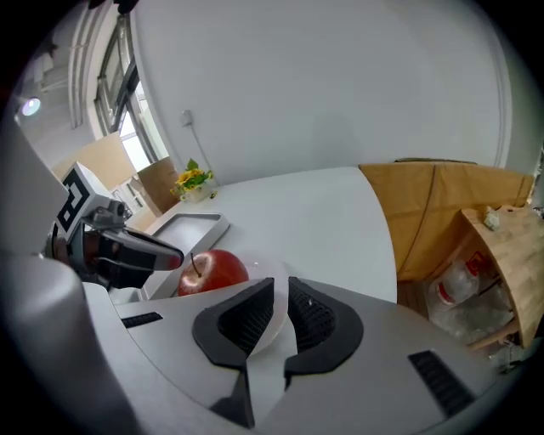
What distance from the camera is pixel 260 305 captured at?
82mm

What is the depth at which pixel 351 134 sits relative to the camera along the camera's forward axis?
1.493 ft

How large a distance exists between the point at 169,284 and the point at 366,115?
0.81 m

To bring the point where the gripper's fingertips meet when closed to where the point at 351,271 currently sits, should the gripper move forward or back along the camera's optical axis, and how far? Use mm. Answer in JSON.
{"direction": "forward", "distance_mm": 33}

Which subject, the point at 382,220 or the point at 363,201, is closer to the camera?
the point at 382,220

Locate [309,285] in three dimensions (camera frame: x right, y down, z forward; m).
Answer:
(0.025, 0.051, 0.087)

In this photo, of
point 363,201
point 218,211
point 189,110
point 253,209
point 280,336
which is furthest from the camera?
point 189,110

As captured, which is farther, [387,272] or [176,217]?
[176,217]

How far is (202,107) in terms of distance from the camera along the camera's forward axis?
548 mm

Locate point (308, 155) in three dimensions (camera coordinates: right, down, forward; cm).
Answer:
(15.3, -29.3, 56.7)

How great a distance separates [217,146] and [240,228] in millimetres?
665

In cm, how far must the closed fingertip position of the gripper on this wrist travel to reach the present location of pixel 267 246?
11.6

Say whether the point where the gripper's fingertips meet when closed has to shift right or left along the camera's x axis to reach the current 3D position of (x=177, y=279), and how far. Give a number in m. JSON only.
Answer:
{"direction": "left", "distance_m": 0.179}

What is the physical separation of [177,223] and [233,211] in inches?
10.62

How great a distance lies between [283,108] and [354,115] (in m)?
0.31

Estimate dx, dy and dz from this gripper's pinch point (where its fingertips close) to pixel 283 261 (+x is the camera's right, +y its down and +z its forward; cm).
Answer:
(1.7, 1.4, 8.0)

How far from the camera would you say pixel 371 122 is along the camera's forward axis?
1.294 feet

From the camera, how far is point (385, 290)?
10.5cm

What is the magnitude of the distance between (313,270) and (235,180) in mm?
770

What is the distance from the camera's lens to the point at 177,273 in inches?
7.56

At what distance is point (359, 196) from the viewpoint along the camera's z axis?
25.2cm

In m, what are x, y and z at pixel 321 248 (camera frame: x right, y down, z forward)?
(0.067, 0.048, 0.183)

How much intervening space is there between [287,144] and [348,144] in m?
0.28

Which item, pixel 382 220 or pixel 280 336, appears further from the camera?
pixel 382 220

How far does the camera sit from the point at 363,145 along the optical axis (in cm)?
46.3

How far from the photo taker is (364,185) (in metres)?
0.28

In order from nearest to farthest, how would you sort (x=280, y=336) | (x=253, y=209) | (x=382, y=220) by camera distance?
(x=280, y=336) < (x=382, y=220) < (x=253, y=209)
